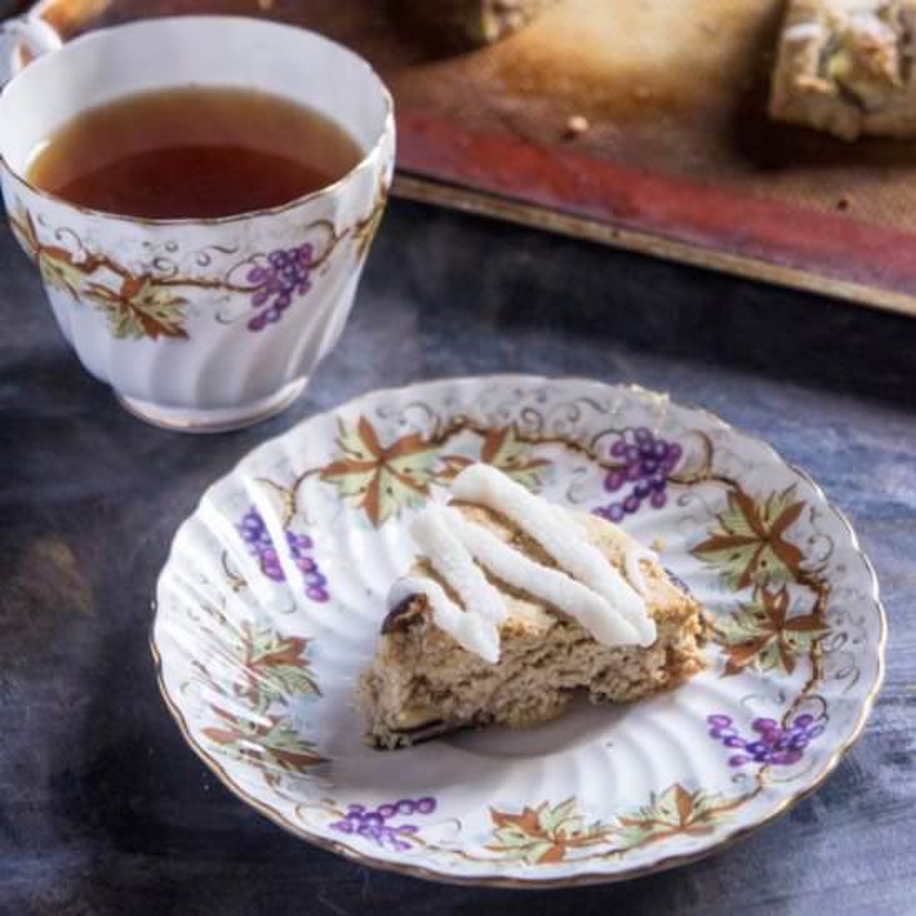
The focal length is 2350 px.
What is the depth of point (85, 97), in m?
0.567
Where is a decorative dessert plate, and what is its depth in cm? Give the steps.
Location: (583, 766)
Opposite edges: (154, 627), (883, 647)
Size in pixels = sqrt((883 - 154)^2 + (647 - 627)^2) = 729 px
Physical size: about 15.3 cm
Depth = focal length * physical size / size in pixels = 2350 * 15.3 / 729 = 49.3 cm
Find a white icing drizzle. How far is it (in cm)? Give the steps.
Location: (555, 540)
Opposite edges: (465, 468), (655, 627)
Size in pixels = sqrt((655 - 465)^2 + (627 - 468)^2) = 248 px
Physical size: about 5.1 cm
Depth = focal length * physical size / size in pixels = 2350 * 5.1 / 248 = 48.3 cm
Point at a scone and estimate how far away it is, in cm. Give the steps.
Location: (522, 618)
Opposite edges: (378, 645), (682, 588)
Size in pixels = sqrt((682 - 378)^2 + (645 - 588)^2) = 309 px
Physical size: about 6.3 cm
Depth = focal length * physical size / size in pixels = 2350 * 6.3 / 309 = 47.9 cm
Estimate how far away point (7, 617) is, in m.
0.522
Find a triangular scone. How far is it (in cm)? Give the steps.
Location: (528, 650)
Opposite edges: (358, 690), (698, 607)
Size in pixels = sqrt((698 - 358)^2 + (690 - 607)^2) = 350 px
Physical size: about 7.1 cm
Depth = focal length * physical size / size in pixels = 2350 * 7.1 / 350 = 47.7 cm
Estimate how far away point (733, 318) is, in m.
0.599
